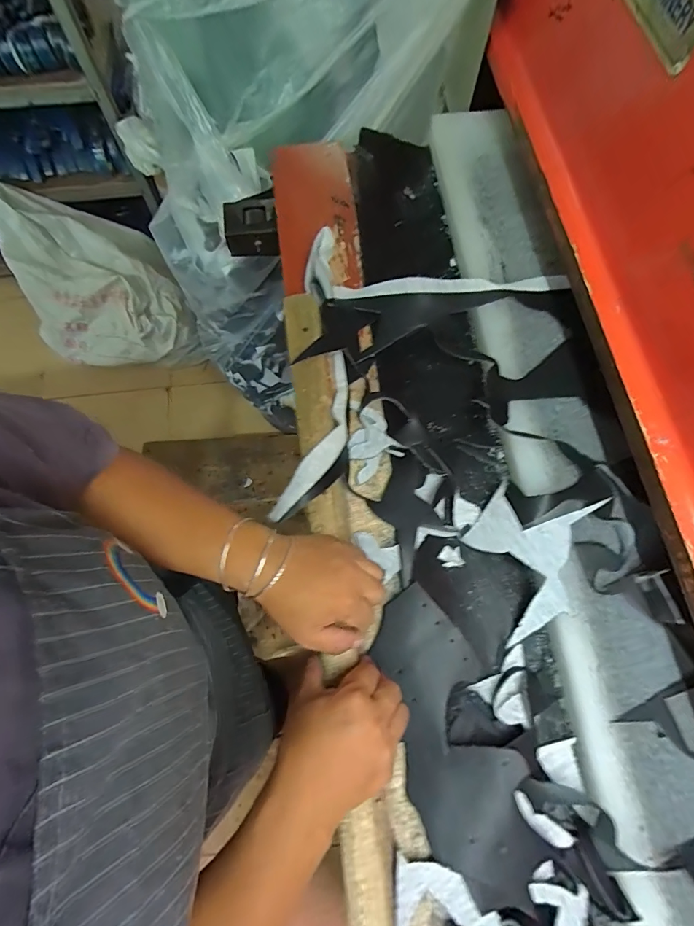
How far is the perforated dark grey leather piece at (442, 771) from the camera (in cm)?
39.0
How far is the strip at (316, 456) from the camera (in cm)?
46.2
